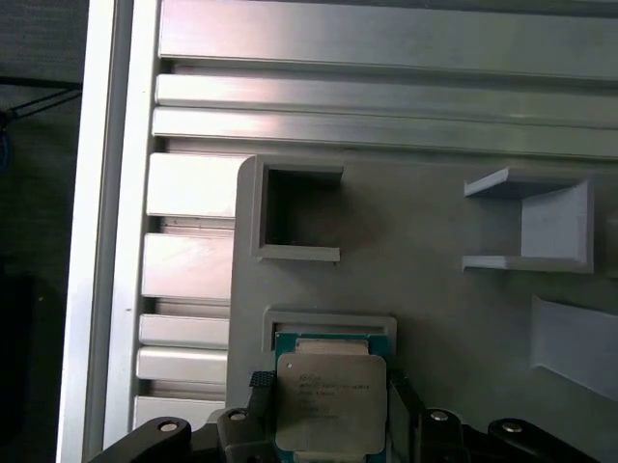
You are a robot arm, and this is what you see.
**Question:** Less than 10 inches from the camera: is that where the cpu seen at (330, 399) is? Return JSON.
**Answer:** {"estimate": true}

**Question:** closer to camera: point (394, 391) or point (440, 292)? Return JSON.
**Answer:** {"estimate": "point (394, 391)"}

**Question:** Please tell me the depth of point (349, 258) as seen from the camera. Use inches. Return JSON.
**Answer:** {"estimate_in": 7.0}

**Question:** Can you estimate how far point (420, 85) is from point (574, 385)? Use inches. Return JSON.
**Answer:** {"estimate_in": 6.3}

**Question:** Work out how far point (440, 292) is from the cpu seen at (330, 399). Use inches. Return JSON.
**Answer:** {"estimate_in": 2.8}

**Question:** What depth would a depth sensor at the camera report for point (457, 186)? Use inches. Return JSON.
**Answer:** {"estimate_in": 7.1}

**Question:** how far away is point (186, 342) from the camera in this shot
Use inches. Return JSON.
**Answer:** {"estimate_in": 7.3}

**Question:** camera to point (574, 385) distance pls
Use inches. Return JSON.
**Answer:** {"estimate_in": 6.9}

